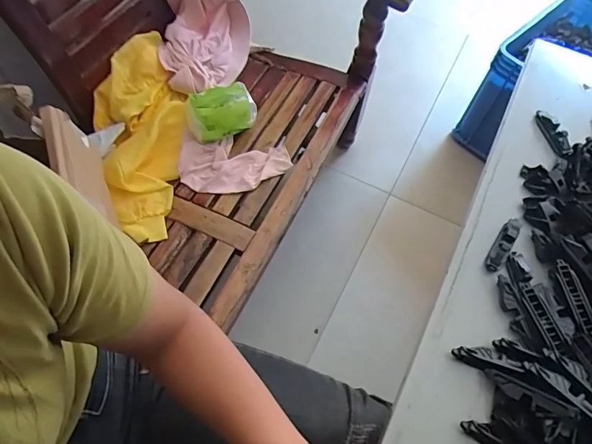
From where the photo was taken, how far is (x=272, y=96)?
100.8 centimetres

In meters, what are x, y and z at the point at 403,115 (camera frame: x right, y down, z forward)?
(0.381, -0.378, 1.511)

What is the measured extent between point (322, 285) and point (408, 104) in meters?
0.793

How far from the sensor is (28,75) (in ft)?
2.873

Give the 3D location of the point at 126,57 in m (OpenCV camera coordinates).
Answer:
(-0.372, -0.361, 0.933)

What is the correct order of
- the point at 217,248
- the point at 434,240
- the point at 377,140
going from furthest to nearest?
the point at 377,140
the point at 434,240
the point at 217,248

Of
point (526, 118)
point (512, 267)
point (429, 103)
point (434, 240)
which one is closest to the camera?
point (512, 267)

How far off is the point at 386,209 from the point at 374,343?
0.417 metres

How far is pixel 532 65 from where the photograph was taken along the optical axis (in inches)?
26.14

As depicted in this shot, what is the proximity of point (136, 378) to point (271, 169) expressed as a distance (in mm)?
500

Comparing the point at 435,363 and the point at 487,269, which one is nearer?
the point at 435,363

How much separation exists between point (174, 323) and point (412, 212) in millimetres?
946

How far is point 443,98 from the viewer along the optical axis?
160.4 cm

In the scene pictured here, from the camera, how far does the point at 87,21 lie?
853 mm

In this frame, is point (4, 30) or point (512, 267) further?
point (4, 30)

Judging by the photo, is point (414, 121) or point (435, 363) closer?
point (435, 363)

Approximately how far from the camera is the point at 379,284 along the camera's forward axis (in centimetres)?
108.8

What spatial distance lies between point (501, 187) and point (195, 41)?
856 mm

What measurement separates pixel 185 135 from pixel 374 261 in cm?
58.1

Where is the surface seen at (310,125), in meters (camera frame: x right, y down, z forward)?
(0.032, -0.218, 0.960)

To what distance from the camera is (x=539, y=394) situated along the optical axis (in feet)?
1.271

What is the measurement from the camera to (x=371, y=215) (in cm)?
122.8

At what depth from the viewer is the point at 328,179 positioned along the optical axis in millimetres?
1303
